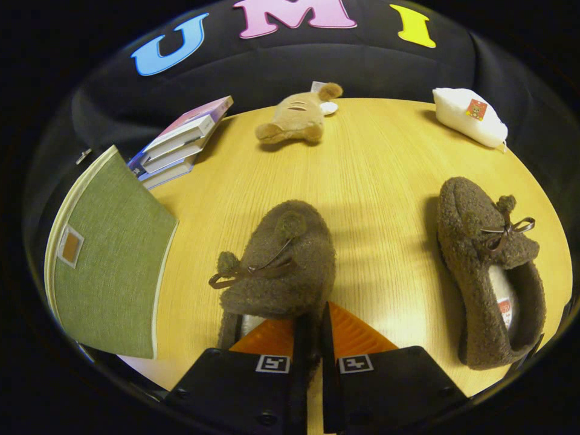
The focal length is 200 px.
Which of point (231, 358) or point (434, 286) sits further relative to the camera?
point (434, 286)

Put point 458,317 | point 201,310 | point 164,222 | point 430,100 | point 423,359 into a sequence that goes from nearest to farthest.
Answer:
point 423,359 → point 458,317 → point 201,310 → point 164,222 → point 430,100

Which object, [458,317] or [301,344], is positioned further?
[458,317]

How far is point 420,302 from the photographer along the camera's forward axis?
0.14 metres

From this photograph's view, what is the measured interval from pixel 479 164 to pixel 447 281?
266 millimetres

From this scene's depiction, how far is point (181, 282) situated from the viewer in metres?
0.22

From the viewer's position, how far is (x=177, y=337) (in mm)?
174

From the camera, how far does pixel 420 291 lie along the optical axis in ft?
0.48

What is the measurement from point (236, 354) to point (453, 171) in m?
0.35

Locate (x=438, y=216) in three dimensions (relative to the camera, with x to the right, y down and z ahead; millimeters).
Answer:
(145, -3, 155)

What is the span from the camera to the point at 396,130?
0.32m

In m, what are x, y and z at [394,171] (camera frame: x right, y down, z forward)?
(0.148, -0.079, 0.250)

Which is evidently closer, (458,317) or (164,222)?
(458,317)

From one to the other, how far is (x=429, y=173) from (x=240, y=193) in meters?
0.29

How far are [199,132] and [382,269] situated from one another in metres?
0.39

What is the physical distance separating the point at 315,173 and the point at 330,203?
0.07m

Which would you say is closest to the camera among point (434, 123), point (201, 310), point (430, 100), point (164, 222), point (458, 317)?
point (458, 317)

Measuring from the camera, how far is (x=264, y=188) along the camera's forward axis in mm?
290

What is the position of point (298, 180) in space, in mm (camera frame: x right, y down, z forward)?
(11, -61, 283)

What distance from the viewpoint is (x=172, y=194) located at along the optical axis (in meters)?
0.35

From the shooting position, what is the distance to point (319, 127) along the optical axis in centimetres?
31.0

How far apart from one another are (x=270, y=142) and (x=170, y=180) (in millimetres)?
257

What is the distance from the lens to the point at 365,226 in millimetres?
209
